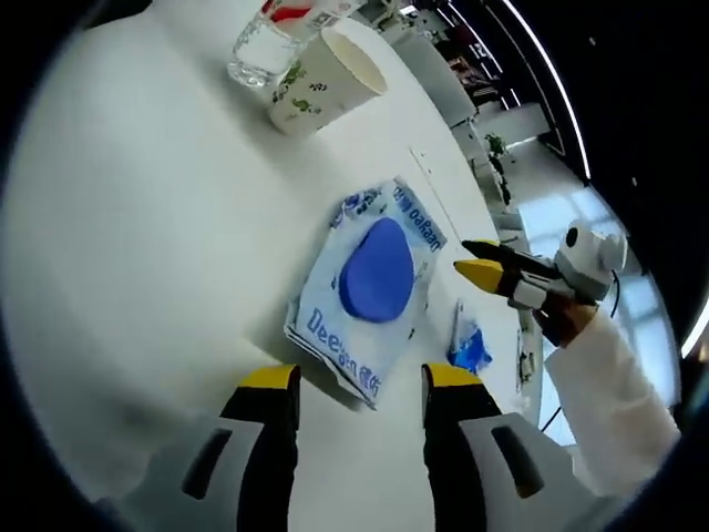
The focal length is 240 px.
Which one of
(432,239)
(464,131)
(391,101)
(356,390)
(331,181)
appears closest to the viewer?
(356,390)

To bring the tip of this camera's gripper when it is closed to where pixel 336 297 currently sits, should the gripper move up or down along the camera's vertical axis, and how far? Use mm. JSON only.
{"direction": "up", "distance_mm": 28}

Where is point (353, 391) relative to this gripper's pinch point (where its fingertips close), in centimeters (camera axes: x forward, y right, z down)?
(1.5, -0.2, 3.5)

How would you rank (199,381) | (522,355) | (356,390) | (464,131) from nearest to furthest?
1. (199,381)
2. (356,390)
3. (522,355)
4. (464,131)

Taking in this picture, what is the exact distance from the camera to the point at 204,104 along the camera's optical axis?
4.30 inches

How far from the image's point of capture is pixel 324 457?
12.3cm

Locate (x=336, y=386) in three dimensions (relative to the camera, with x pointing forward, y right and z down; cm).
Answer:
(14.9, -1.8, 8.7)

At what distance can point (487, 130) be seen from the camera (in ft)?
14.158

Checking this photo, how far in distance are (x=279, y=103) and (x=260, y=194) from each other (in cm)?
7.5

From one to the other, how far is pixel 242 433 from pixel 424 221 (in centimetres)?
25.7

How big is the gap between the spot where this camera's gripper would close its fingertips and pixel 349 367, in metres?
0.025

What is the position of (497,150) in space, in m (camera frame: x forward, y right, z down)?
(2.825, 2.095, -1.739)

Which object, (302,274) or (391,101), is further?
(391,101)

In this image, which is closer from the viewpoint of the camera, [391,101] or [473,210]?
[391,101]

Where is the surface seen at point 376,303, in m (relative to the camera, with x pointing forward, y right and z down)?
(0.184, 0.012, 0.031)

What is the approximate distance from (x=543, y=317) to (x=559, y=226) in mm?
3839

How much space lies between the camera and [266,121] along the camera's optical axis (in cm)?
15.1

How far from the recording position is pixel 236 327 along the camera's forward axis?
110 millimetres

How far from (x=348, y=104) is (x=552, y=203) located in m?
4.600

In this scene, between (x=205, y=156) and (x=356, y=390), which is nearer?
(x=205, y=156)

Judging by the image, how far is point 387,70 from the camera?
1.421ft

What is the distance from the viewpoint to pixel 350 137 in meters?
0.232

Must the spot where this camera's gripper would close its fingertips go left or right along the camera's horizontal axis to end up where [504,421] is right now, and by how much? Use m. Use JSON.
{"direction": "right", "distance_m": 0.049}

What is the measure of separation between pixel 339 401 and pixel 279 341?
0.215 ft

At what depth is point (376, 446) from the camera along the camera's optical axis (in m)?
0.160

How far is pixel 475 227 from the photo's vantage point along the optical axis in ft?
1.947

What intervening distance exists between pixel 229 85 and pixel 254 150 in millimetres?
72
